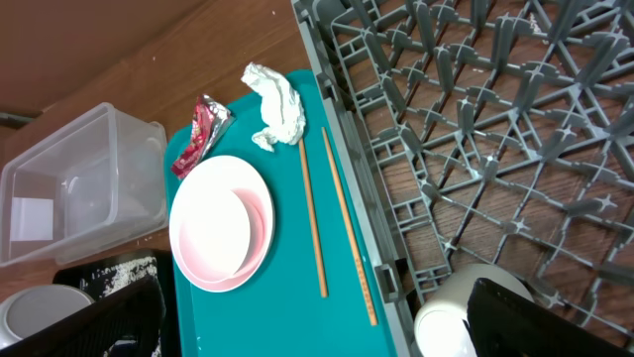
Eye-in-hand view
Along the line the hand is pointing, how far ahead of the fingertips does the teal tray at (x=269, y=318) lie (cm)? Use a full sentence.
Projected onto the approach axis, the distance from the fingertips to the teal tray comes to 22.4 cm.
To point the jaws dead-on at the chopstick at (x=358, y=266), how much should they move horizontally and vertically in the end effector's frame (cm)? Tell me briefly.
Move 4.8 cm right and 17.2 cm down.
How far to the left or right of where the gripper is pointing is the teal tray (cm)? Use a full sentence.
The left/right gap between the gripper fingers and the teal tray measures 5.8 cm left.
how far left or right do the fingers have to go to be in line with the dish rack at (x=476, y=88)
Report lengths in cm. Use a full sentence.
Seen from the wrist camera, the dish rack is offset from the fingertips by 15.8 cm right.
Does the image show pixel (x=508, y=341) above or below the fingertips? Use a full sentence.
In the image, pixel (x=508, y=341) is below the fingertips.
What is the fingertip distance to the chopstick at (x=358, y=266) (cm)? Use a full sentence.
The straight-line distance between the gripper tips and the chopstick at (x=358, y=266) is 28.2 cm.
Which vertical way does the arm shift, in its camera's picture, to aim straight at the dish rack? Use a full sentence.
From the wrist cam's viewpoint, getting the tool on the dish rack means going up.
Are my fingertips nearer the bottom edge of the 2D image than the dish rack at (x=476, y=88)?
Yes.
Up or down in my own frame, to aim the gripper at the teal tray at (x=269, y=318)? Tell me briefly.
Move down.
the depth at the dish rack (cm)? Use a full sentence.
The estimated depth of the dish rack from the camera is 31.4 cm.
